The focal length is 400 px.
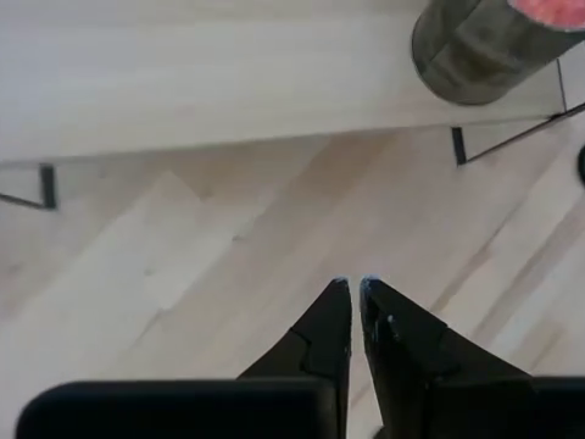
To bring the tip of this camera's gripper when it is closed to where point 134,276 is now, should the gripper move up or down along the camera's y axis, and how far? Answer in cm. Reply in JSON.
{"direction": "down", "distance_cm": 3.2}

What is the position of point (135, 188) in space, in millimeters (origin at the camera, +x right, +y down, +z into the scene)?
(-146, -29, 378)

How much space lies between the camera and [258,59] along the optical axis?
0.25m

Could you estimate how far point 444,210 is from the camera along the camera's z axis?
1.289 feet

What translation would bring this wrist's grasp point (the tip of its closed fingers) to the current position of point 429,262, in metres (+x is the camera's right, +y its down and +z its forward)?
(0.121, 0.023, 0.279)

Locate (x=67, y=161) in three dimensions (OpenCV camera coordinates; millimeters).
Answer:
(-132, -34, 239)

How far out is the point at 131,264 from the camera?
37.1 centimetres

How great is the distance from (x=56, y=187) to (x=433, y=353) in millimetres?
396

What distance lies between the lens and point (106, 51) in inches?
9.49

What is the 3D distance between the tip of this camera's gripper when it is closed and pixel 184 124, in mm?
172

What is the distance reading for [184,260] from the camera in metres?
0.37

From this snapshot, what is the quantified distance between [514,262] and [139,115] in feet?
1.22

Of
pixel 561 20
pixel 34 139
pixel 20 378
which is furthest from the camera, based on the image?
pixel 20 378

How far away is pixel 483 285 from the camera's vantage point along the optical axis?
0.39 m

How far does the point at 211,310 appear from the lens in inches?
14.61

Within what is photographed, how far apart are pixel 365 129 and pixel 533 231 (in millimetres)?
264

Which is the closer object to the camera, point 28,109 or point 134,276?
point 28,109

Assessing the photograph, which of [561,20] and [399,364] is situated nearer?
[399,364]

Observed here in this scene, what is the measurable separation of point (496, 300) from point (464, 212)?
0.10m

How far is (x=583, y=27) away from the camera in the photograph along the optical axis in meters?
0.17

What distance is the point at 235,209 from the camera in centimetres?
38.1

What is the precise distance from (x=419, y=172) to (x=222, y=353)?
10.26 inches

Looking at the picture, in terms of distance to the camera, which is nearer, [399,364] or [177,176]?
[399,364]

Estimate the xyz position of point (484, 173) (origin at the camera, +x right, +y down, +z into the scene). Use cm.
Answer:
(20.0, -4.8, 39.9)

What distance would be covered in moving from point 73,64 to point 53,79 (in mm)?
15

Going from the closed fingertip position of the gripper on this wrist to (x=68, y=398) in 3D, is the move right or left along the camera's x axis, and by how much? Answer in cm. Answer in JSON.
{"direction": "left", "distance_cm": 3.7}

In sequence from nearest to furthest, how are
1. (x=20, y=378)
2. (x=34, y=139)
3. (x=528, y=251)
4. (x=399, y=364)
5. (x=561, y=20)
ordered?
(x=399, y=364), (x=561, y=20), (x=34, y=139), (x=20, y=378), (x=528, y=251)
